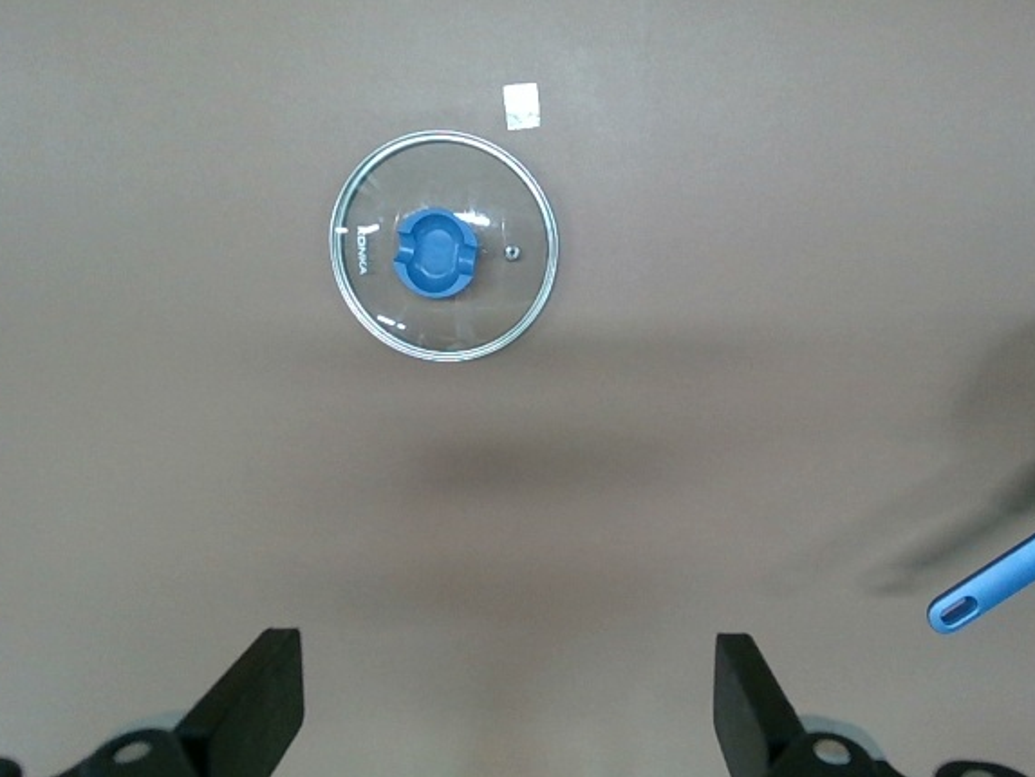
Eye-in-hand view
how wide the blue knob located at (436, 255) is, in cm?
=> approximately 5.6 cm
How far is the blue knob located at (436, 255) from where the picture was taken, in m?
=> approximately 0.513 m
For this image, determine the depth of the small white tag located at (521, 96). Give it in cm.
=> approximately 50.5 cm
